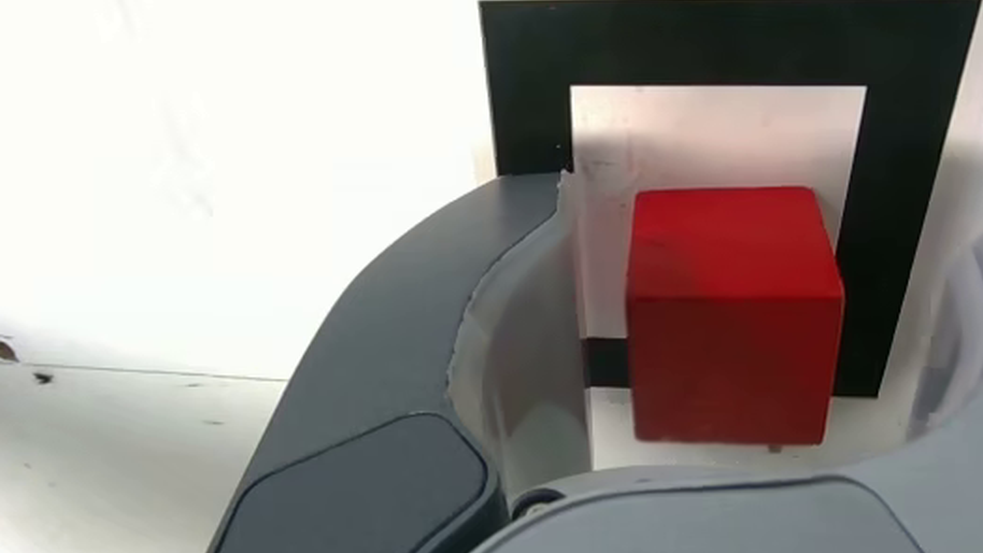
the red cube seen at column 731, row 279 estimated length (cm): 5.4
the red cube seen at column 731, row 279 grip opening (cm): 3.8
